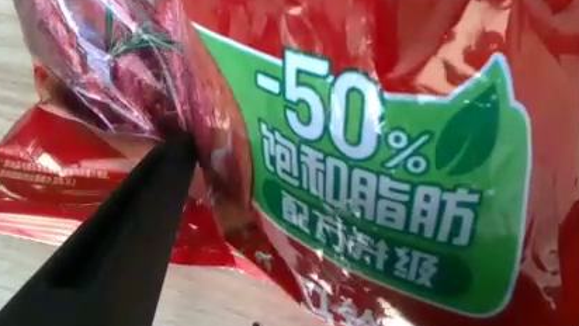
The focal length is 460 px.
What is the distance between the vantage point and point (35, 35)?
0.448ft

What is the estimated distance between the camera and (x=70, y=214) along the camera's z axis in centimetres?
14.2

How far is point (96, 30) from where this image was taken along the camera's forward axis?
125 millimetres

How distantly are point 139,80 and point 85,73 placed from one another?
0.02 m

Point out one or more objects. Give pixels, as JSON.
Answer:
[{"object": "chip bag", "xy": [374, 89]}]

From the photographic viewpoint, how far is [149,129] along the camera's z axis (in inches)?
5.16

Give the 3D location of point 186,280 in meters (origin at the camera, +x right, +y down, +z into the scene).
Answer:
(-0.038, 0.045, 0.179)

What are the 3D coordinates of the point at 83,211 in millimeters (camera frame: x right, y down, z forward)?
(-59, 14, 141)

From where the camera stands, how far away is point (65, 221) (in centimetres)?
14.2

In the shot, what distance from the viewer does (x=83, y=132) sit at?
0.14 m

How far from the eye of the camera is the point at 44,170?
145 mm

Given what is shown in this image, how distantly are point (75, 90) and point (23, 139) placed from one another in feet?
0.09

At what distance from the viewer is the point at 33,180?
14.7 cm
